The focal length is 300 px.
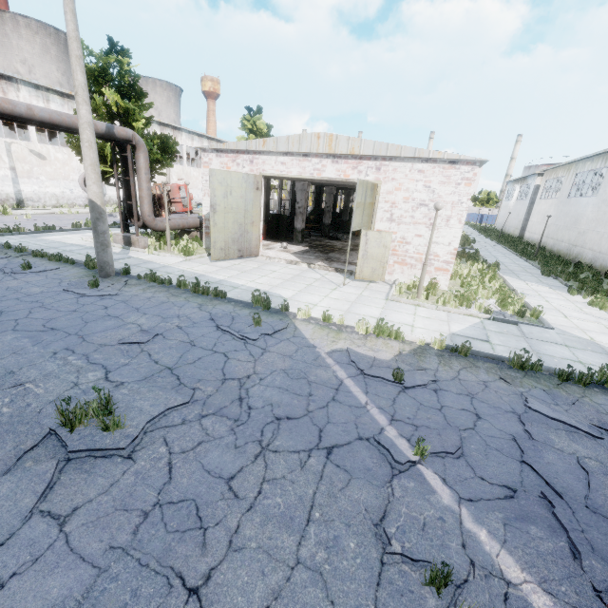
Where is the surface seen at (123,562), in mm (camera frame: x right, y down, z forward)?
(-1666, 2395, 2812)

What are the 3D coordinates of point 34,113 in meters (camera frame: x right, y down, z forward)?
(-9.12, -6.45, 10.30)

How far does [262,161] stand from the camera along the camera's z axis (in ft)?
46.8

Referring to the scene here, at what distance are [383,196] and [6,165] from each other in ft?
100

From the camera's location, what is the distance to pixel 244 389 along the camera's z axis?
539 cm

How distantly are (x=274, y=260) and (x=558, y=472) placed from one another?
13.0 m

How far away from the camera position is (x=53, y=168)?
27672 mm

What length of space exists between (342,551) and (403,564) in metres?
0.60

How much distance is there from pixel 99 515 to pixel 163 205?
1122 inches

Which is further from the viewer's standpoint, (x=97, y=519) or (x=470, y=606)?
(x=97, y=519)

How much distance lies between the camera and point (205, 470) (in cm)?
379

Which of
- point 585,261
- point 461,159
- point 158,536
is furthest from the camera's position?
point 585,261

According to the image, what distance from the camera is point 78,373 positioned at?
539 cm

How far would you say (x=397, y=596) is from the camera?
2.75 metres

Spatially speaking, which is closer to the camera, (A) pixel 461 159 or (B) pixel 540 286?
(A) pixel 461 159

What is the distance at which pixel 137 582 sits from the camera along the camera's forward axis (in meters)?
2.68

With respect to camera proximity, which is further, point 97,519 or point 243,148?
point 243,148

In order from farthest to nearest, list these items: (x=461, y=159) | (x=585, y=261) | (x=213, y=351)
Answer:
(x=585, y=261) > (x=461, y=159) > (x=213, y=351)

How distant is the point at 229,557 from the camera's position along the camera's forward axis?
293cm

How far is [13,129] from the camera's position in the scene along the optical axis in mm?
36156

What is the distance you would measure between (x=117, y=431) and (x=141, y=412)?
1.43 feet

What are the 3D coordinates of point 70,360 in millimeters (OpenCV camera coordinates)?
(-4414, 1070, 5754)

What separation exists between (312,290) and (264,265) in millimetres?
3924
